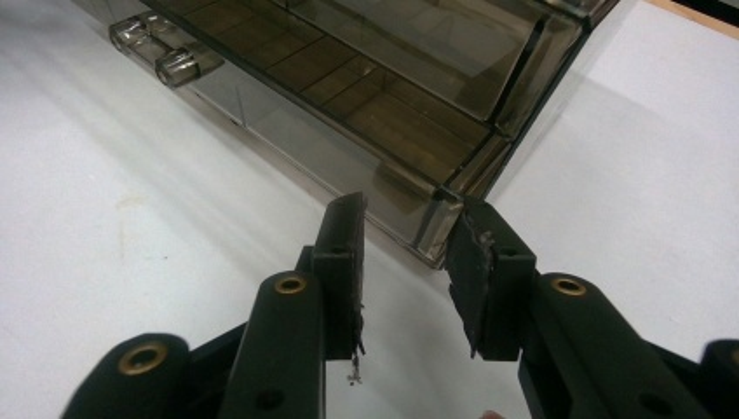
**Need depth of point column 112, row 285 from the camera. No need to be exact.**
13 cm

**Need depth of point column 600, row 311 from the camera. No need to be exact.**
6 cm

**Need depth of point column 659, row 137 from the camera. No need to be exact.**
21 cm

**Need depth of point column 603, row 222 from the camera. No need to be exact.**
17 cm

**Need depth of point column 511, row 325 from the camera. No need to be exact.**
8 cm

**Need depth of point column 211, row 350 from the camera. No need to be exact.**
6 cm

